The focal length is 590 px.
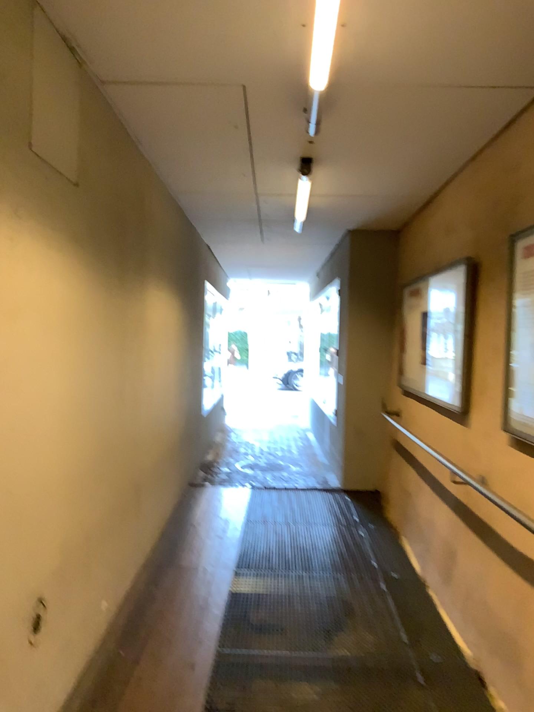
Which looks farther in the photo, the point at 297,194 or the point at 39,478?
the point at 297,194

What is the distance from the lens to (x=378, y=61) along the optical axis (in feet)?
7.38

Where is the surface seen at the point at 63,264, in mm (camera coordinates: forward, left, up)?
(2283, 785, 345)

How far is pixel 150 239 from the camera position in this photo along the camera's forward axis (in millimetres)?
3865

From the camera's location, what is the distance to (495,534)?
2.78m

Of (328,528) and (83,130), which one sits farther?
(328,528)

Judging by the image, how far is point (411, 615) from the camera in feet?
10.7

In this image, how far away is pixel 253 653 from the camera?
9.27 feet

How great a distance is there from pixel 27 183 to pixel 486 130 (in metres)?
2.26

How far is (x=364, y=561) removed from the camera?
4.05 metres

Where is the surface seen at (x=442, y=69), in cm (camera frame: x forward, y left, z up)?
(232, -68, 111)

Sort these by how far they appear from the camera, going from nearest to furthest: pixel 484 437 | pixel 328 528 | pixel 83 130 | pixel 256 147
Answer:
pixel 83 130 < pixel 484 437 < pixel 256 147 < pixel 328 528

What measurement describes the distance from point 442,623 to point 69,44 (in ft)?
10.6

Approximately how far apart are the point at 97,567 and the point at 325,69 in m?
2.34

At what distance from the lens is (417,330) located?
15.1 ft

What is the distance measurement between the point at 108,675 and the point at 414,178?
3.29 m

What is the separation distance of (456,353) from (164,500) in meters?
2.46

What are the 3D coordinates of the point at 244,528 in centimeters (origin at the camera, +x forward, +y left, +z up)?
(459, 18, -135)

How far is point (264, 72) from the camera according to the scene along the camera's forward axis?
7.84 feet

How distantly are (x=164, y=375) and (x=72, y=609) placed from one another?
7.50 feet

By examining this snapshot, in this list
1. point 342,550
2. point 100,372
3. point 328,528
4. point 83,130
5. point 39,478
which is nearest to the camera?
point 39,478

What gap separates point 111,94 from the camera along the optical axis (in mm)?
2672

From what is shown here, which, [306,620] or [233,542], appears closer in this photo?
[306,620]
